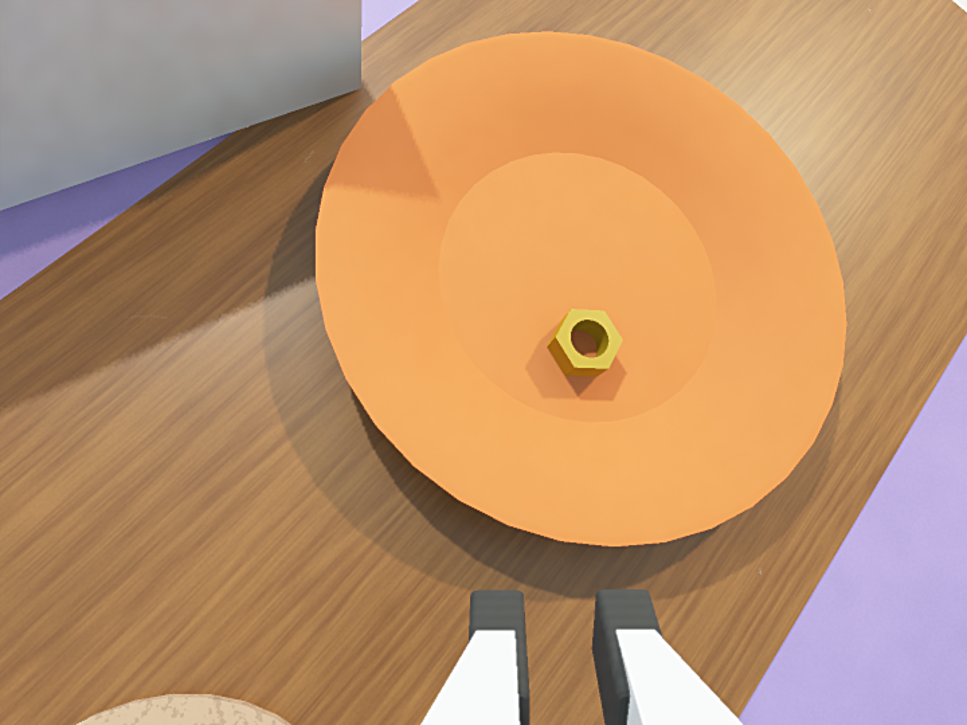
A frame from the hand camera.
Is it a move to the right to line the TCP up with the nut? Reply YES or NO.
YES
Please find the distance between the spot at column 669, row 510 and the gripper's fingertips.
About 8.7cm from the spot at column 669, row 510.
How much more must the gripper move forward for its fingers to be level with the plate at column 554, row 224?
About 14.0cm along the axis.
Which is closer to your fingertips, the spot at column 609, row 198 or the spot at column 517, row 556?
The spot at column 517, row 556 sits closer.
Using the camera on the wrist, should the hand be nudged up or down to point right at the plate?
Up, as the camera sees it.
Robot, how far forward along the approach axis is the nut from your fingertips?
Still 11.2cm.
Give the vertical distance between the gripper's pointing direction and the nut in the hand-mounted camera view.
That's 0.7cm up, gripper frame.
